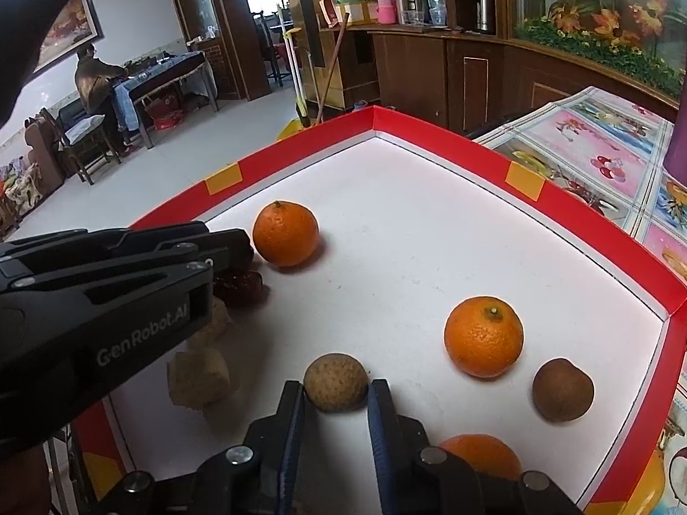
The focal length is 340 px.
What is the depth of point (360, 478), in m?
0.112
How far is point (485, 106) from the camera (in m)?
1.165
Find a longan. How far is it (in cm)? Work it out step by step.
Pixel: (336, 383)
Opposite edges: (336, 353), (336, 413)
Span in pixels = 413 − 353 = 60 px
Physical span ≈ 2.2 cm
Distance = focal length × physical span / span in pixels = 340 × 2.2 / 60 = 12.5 cm
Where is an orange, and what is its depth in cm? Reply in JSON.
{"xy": [483, 336], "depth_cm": 11.2}
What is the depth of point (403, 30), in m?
1.066
